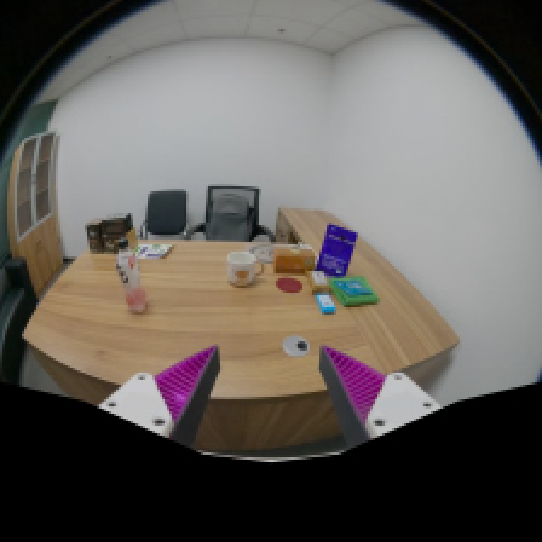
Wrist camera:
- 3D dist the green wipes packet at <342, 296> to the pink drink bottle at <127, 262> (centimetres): 63.2
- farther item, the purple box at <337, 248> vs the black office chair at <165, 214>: black office chair
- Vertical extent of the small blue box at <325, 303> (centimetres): 2.1
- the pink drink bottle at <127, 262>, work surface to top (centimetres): 20.4
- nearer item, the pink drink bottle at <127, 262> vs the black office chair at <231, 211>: pink drink bottle
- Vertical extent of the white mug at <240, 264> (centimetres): 8.8
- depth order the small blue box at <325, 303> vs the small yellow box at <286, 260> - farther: small yellow box
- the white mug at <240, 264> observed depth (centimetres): 63.2
